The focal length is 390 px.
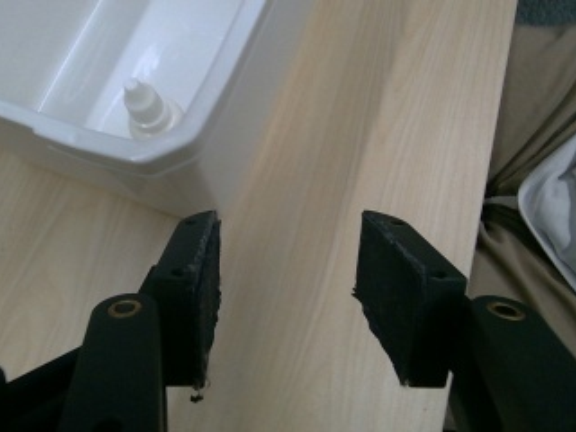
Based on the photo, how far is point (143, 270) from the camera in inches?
9.45

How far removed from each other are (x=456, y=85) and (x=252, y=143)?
5.73 inches

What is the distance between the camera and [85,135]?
0.121m

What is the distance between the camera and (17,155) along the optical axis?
0.257 metres

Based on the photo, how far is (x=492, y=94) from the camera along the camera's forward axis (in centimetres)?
27.4

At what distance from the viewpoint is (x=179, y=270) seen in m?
0.074

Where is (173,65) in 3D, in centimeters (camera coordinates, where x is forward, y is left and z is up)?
(27.8, 8.4, 11.0)

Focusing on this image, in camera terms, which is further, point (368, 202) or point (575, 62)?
point (575, 62)

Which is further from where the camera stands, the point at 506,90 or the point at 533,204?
the point at 506,90

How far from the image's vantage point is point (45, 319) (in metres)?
0.231

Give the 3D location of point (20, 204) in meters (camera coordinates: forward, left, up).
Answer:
(0.251, 0.183, 0.008)

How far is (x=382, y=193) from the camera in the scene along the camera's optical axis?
0.255 metres

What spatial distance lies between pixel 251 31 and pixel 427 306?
10.5 centimetres

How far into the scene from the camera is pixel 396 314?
0.083 metres

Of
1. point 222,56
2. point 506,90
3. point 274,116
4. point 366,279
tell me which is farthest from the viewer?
point 506,90

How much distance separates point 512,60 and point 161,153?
37.1 cm

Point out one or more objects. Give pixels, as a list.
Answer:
- small clear bottle [143, 103]

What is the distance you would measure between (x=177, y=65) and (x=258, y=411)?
237mm
